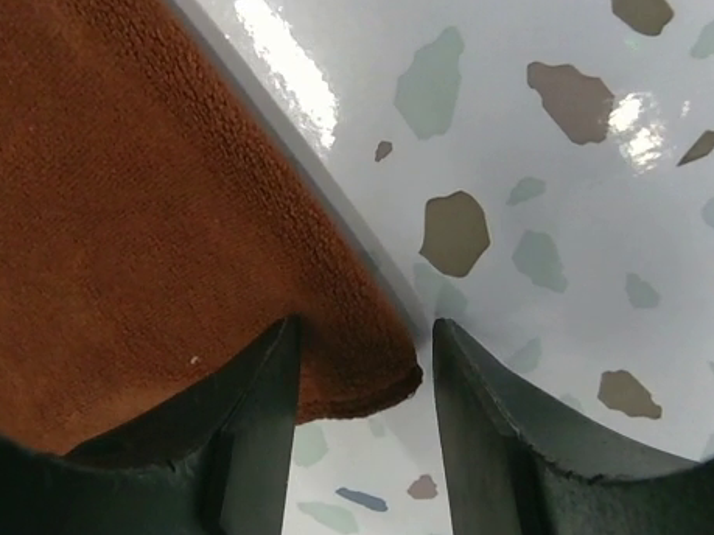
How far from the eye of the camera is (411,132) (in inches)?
5.04

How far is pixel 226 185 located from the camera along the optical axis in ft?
0.45

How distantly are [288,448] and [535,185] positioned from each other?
7.5 cm

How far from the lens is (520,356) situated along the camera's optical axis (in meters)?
0.15

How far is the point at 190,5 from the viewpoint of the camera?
0.12m

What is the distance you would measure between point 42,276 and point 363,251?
85mm

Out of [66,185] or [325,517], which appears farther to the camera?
[325,517]

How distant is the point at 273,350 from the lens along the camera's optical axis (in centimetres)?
11.6

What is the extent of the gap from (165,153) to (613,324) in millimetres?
110

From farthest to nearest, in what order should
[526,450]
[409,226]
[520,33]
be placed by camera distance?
[409,226] → [520,33] → [526,450]

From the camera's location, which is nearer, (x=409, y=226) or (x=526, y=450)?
(x=526, y=450)

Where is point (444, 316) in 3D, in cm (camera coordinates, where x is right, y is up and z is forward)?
(2.1, -1.2, 15.0)

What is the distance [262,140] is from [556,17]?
0.209ft

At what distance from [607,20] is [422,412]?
0.348 feet

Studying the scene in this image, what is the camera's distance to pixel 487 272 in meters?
0.14

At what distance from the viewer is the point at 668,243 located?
130 mm

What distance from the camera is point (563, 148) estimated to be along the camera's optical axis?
124 mm

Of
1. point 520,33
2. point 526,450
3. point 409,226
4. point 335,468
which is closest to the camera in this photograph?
point 526,450

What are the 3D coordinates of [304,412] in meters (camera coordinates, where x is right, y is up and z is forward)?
(-0.014, -0.039, 0.167)

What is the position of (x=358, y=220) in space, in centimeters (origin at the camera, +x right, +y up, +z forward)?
(0.0, 1.1, 14.1)

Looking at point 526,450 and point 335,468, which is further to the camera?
point 335,468

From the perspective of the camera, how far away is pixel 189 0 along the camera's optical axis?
4.82 inches

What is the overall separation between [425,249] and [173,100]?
0.06m
